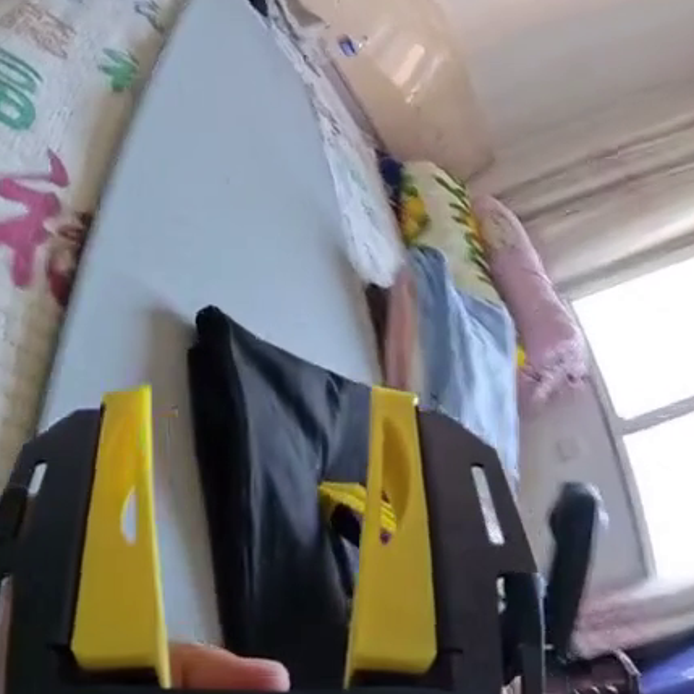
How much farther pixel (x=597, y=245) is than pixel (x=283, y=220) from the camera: 173.8 centimetres.
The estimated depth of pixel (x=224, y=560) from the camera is 27.3 centimetres.
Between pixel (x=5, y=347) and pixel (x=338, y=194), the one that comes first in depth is pixel (x=5, y=347).
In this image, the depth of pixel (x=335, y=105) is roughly 183.9 centimetres.
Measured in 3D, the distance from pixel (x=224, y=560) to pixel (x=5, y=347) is 19.3 centimetres.
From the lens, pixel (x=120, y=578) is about 6.3 centimetres away.
